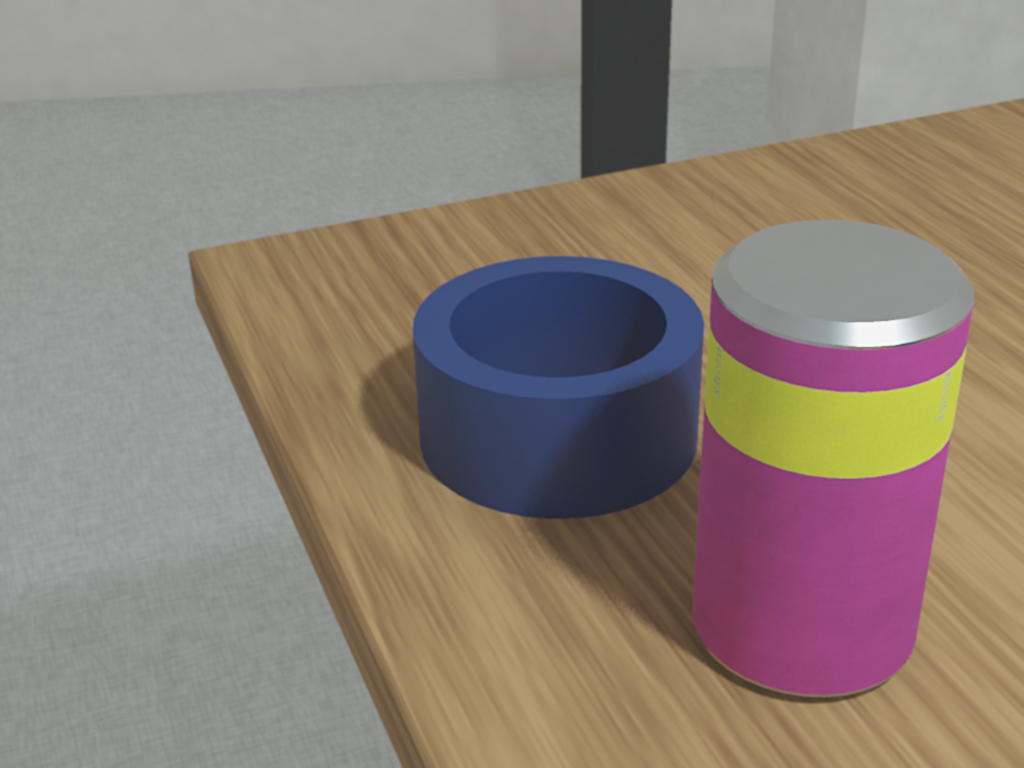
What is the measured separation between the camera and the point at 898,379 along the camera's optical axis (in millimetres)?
343

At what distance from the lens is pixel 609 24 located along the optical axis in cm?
179.4

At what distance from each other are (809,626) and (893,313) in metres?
0.09

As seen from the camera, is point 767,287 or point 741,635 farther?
point 741,635

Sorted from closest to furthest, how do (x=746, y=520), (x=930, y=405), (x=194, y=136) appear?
1. (x=930, y=405)
2. (x=746, y=520)
3. (x=194, y=136)

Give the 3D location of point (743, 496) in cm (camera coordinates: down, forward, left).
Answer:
(3.0, 37.4, -6.1)

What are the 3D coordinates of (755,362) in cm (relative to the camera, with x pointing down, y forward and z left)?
(-0.5, 35.2, -6.1)

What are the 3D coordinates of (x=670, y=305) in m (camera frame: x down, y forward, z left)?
(-0.028, 0.502, -0.056)

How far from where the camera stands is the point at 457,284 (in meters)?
0.52

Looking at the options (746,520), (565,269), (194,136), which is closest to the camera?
(746,520)

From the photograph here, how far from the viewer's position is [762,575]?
0.38 metres

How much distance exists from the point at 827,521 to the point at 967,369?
21.5 cm

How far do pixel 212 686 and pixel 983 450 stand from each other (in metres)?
1.03

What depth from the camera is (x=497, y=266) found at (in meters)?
0.53

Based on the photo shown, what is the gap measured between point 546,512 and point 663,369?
62mm

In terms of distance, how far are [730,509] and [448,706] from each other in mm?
99

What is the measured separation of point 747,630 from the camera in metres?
0.39

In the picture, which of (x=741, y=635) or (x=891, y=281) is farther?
(x=741, y=635)

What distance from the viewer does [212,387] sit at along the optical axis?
186.1cm

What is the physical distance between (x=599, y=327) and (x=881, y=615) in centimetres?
18.5

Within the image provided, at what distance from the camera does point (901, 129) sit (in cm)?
76.5

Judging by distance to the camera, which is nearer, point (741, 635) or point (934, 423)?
point (934, 423)

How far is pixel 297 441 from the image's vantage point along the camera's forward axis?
20.44 inches
